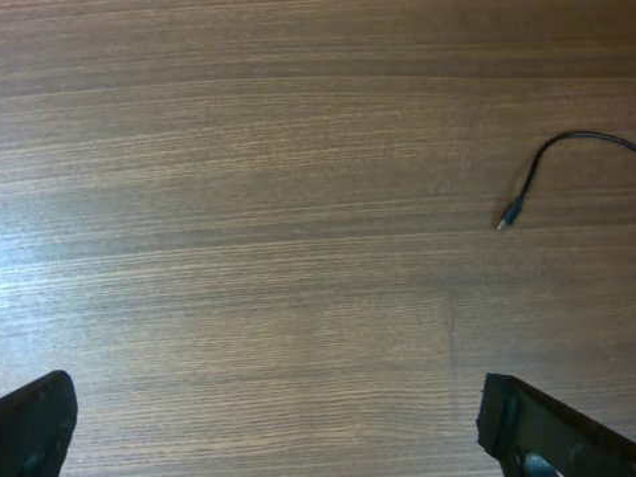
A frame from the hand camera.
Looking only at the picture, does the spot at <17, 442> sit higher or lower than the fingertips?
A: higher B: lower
B

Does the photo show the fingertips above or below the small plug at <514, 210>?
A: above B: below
B

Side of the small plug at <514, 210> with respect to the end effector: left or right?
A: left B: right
B

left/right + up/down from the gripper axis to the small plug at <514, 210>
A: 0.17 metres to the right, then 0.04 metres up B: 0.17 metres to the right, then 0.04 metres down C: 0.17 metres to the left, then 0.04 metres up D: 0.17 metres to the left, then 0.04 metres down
B

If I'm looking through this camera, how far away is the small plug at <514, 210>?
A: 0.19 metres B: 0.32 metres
B

